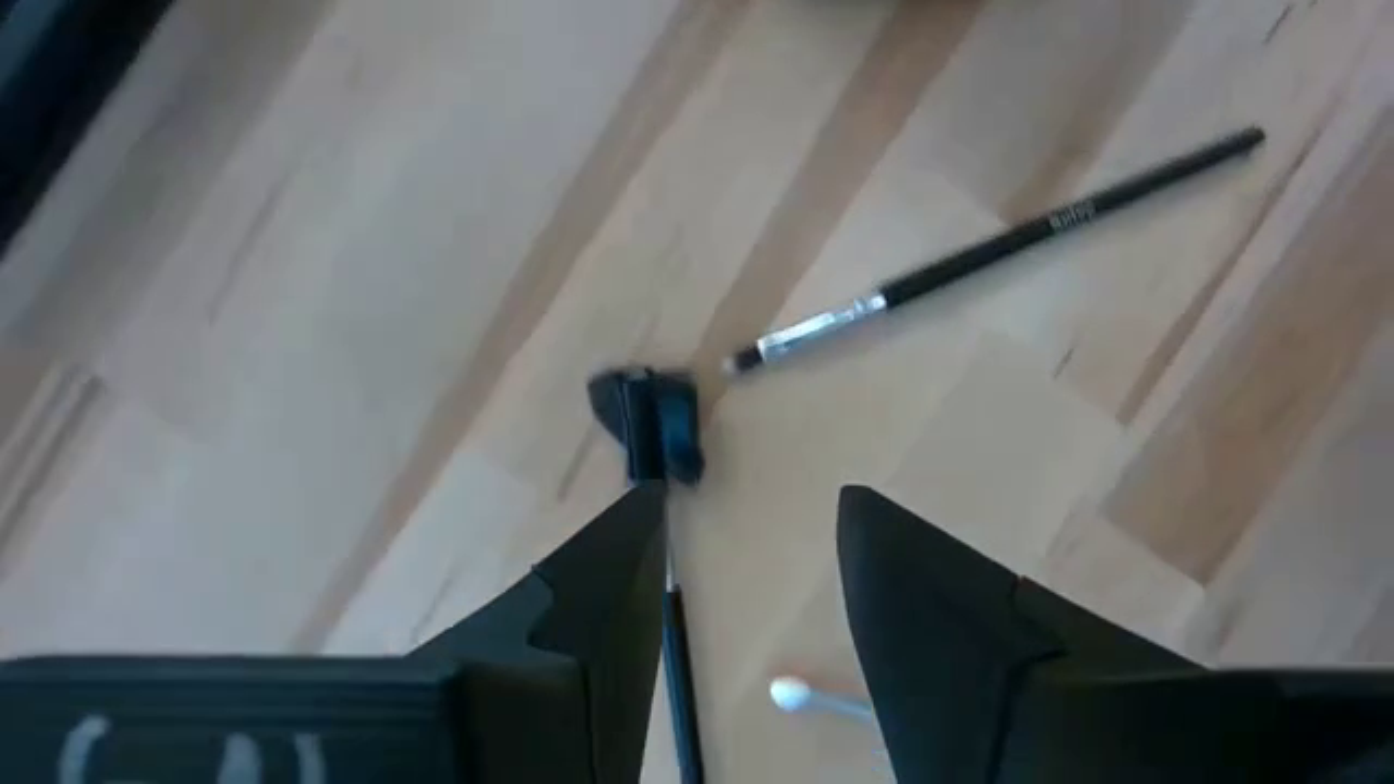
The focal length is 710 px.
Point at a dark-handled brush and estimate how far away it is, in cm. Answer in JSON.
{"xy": [902, 290], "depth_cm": 15.9}
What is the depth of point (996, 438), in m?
0.166
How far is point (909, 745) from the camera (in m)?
0.080
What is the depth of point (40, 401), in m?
0.140
